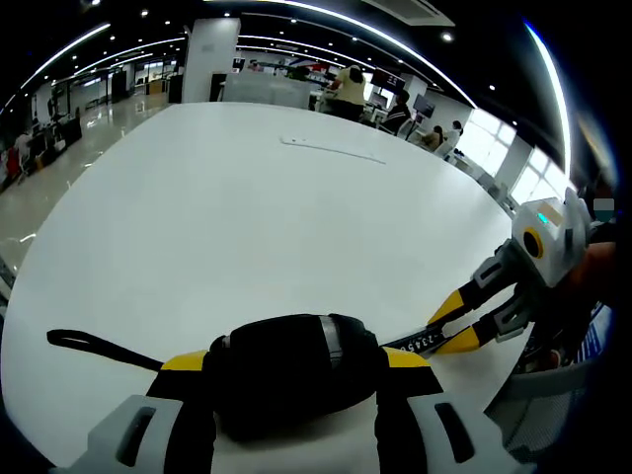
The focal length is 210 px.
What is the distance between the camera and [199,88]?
2.931 meters

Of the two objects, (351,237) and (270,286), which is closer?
(270,286)

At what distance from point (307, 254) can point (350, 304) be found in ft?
0.217

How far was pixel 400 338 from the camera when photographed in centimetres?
16.8

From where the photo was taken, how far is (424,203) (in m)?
0.368

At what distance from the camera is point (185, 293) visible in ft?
0.503

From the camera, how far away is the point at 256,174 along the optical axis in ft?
0.968

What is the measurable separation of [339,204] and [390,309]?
160mm

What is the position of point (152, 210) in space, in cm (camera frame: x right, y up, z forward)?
(-18.8, 5.0, 20.4)

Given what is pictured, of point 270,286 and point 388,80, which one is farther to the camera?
point 388,80

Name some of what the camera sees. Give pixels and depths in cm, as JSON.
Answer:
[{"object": "black tape measure case", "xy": [291, 370], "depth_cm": 7.3}]

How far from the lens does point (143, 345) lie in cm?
11.3

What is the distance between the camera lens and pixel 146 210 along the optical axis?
0.201 metres

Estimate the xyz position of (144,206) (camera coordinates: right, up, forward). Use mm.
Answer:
(-204, 56, 204)

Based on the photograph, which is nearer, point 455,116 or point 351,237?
point 351,237

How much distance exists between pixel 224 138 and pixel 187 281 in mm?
351

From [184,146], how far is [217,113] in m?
0.320

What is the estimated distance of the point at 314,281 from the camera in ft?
0.627
